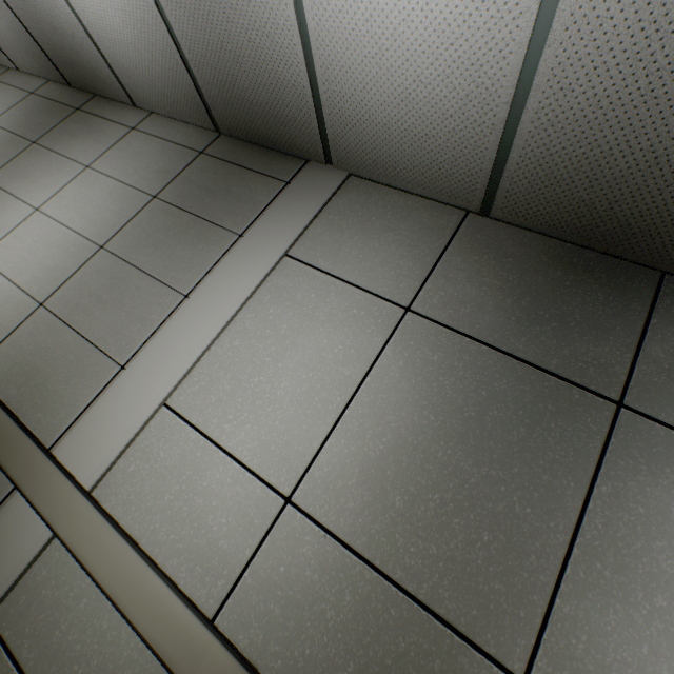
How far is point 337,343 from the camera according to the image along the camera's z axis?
1.62m

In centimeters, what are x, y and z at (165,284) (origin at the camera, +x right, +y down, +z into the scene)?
(-99, -30, 195)

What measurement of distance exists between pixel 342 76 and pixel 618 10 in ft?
3.44

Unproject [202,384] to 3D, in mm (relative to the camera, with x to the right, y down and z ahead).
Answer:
(-652, 233, 1636)

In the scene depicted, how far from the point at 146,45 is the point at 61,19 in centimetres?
93

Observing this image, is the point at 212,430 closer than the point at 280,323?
Yes

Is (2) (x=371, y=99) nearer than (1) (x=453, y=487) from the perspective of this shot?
No

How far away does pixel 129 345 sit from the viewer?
1798mm

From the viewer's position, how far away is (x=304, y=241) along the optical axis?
1.94 meters

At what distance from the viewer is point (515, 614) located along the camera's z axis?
1.10m

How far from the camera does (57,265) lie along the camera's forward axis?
2162 millimetres

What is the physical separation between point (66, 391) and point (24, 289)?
0.90 metres

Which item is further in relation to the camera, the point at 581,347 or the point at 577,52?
the point at 581,347

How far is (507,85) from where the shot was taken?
1.27 meters

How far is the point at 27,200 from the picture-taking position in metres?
2.53

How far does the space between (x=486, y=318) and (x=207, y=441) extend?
54.5 inches

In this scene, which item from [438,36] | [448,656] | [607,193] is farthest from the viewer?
[607,193]

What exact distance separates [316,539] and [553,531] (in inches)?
33.2

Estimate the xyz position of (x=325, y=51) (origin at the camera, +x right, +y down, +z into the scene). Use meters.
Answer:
(-0.05, -1.31, 1.55)

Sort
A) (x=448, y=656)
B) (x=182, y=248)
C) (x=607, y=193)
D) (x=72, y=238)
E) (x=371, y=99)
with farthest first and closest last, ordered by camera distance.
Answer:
(x=72, y=238) → (x=182, y=248) → (x=371, y=99) → (x=607, y=193) → (x=448, y=656)

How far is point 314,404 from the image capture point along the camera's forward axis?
1.51 metres

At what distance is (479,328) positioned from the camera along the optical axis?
155 centimetres

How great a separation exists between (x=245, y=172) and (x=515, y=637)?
268 cm
